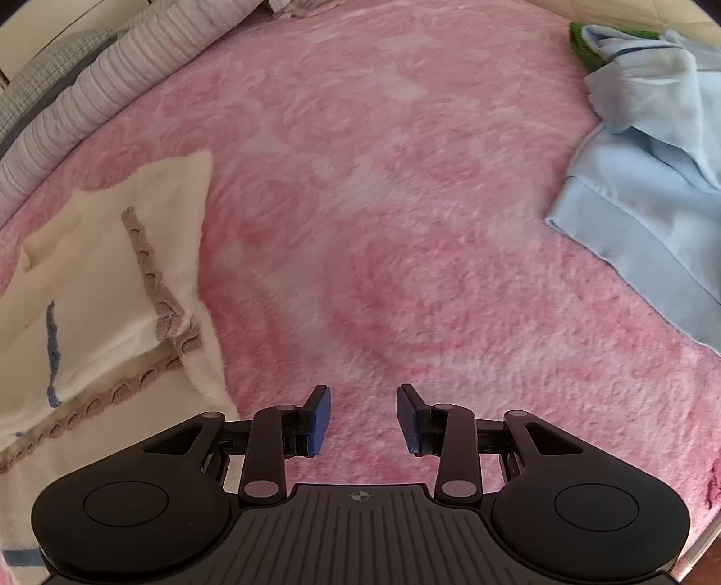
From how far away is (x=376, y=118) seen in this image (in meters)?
0.274

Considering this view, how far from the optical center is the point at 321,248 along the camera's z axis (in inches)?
8.94

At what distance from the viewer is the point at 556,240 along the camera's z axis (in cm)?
19.9

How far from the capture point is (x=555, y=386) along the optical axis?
16.6 centimetres

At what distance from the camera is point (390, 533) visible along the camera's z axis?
4.6 centimetres

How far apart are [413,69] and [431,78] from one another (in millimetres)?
27

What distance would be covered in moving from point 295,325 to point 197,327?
2.58 inches

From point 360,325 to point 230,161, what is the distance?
0.213m

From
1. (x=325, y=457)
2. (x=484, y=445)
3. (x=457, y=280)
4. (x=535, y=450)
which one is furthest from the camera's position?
(x=457, y=280)

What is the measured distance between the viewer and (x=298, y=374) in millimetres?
194

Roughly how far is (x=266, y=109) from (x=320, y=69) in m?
0.091

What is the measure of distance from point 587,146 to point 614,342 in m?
0.178

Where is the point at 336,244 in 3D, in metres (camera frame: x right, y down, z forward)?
(-0.017, -0.046, 0.226)

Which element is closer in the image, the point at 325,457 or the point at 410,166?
the point at 325,457

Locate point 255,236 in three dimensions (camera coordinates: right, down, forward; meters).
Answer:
(-0.080, -0.058, 0.242)

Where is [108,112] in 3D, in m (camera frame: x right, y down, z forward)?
(-0.421, -0.334, 0.363)

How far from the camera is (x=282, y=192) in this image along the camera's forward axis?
25.5 cm

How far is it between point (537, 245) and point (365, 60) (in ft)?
0.992

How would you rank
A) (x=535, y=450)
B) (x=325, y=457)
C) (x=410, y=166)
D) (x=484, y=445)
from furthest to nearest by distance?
(x=410, y=166) → (x=325, y=457) → (x=484, y=445) → (x=535, y=450)

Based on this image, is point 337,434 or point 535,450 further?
point 337,434

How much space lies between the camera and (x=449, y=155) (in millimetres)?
244

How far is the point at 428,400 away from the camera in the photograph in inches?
6.96

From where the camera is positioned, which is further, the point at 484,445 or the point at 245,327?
the point at 245,327
